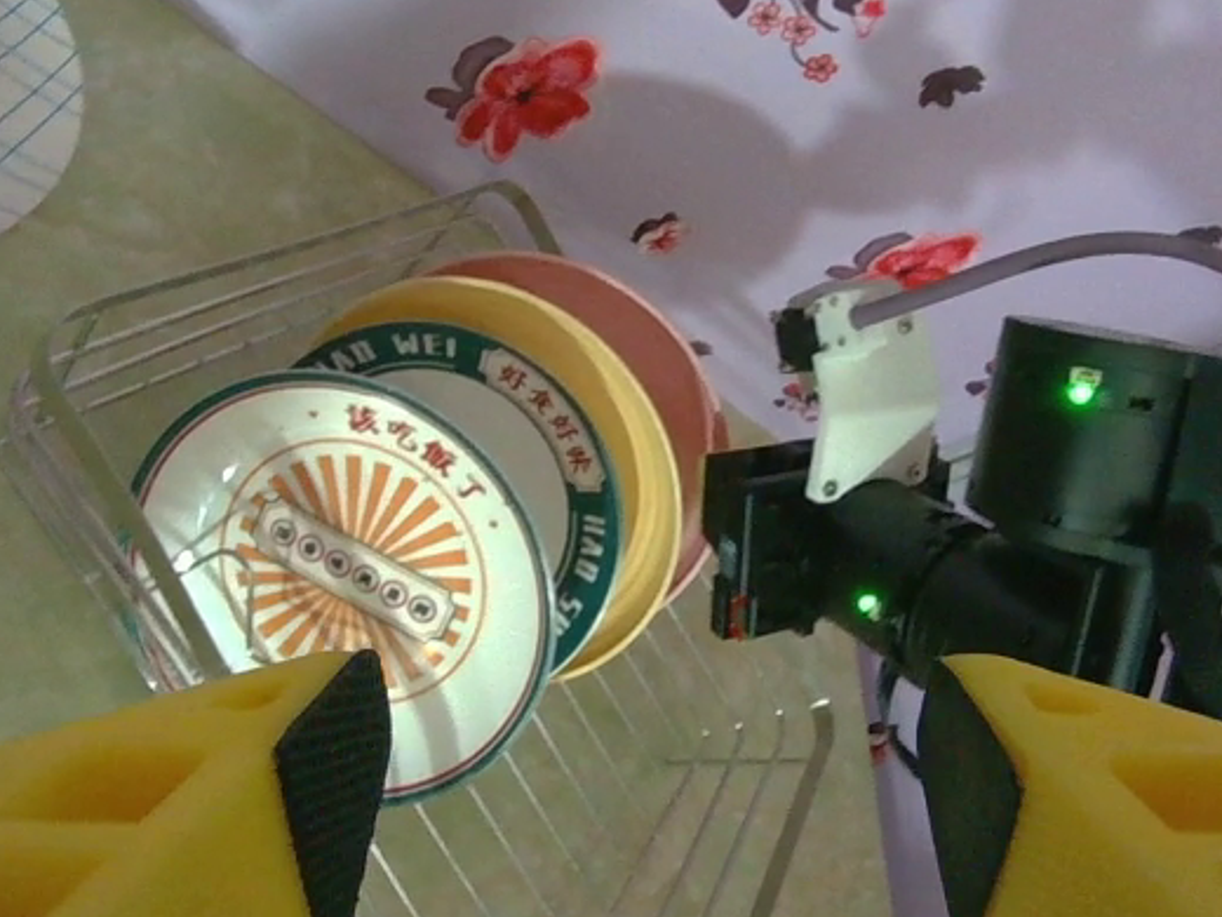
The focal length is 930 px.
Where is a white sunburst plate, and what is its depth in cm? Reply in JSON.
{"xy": [327, 518], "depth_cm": 36.5}
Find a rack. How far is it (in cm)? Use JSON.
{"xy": [656, 788], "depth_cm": 59.7}
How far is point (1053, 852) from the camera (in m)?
0.065
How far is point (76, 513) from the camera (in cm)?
38.8
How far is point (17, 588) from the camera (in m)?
0.363
